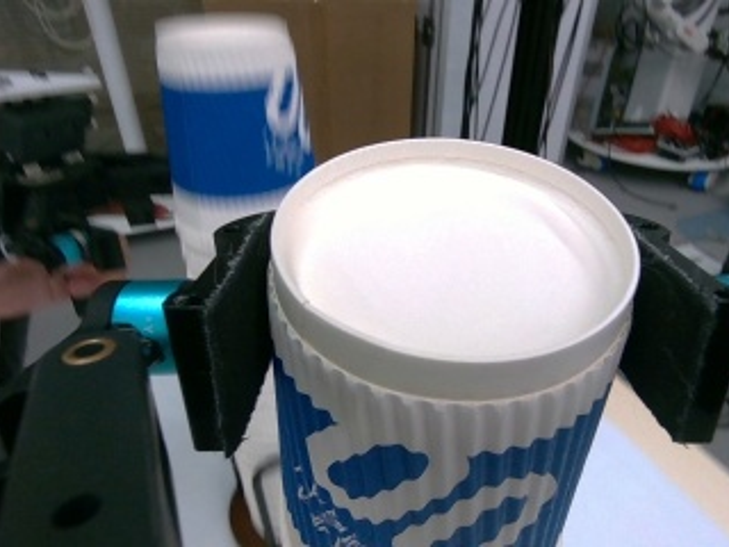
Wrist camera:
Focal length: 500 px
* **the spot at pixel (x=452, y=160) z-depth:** 10.5 cm
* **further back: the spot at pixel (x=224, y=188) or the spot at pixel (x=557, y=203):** the spot at pixel (x=224, y=188)
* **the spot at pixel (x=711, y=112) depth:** 275.0 cm
